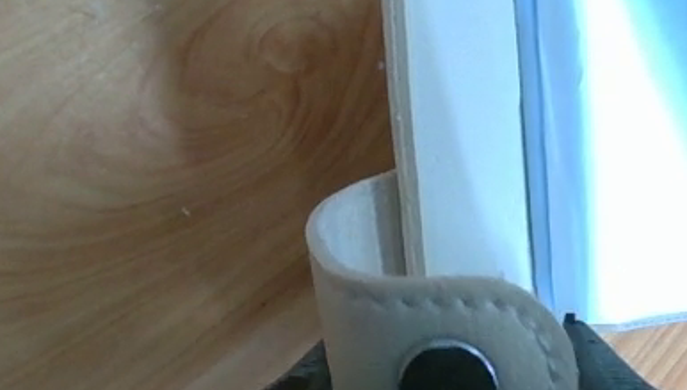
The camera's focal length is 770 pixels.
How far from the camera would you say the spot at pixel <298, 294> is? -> 6.1 inches.
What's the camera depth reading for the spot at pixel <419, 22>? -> 4.7 inches.
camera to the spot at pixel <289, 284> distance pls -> 6.1 inches.
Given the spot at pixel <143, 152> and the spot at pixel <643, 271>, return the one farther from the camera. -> The spot at pixel <643, 271>.
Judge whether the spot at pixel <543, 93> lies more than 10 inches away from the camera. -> No.
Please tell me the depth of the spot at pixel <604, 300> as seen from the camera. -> 7.0 inches.
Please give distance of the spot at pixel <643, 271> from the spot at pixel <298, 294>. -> 3.3 inches.
